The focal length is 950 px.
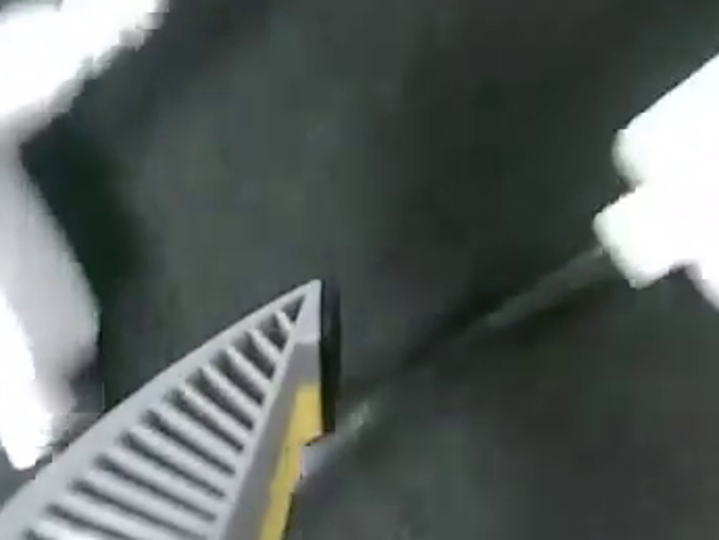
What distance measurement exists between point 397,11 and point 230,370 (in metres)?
0.06

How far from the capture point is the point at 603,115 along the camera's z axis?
13.2 cm

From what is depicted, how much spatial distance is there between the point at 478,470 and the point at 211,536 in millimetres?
65

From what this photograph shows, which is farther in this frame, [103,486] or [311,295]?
[311,295]

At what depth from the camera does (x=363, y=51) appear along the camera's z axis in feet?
0.46

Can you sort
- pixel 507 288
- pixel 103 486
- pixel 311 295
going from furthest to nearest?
pixel 507 288 > pixel 311 295 > pixel 103 486

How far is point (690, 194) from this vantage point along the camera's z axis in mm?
119

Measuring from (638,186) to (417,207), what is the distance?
0.03m

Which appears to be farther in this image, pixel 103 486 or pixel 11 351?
pixel 11 351

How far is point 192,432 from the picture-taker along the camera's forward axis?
0.10m

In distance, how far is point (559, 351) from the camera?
0.458 ft

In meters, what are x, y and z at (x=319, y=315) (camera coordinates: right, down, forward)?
(-0.005, 0.006, 0.117)

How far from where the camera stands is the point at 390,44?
0.454ft

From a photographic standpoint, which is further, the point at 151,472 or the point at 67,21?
the point at 67,21

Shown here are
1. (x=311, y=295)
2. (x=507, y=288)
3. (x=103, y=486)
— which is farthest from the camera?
(x=507, y=288)

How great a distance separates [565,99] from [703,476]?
57 mm

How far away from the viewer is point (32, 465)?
16.7 cm

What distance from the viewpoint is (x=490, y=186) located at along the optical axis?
13.8cm

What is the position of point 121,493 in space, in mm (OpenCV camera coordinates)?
(-22, 21, 92)

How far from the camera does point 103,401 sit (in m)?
0.16

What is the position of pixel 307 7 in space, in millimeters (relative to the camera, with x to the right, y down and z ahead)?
(-8, -40, 141)

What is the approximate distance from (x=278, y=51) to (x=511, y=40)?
0.04m

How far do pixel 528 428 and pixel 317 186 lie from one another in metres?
0.05
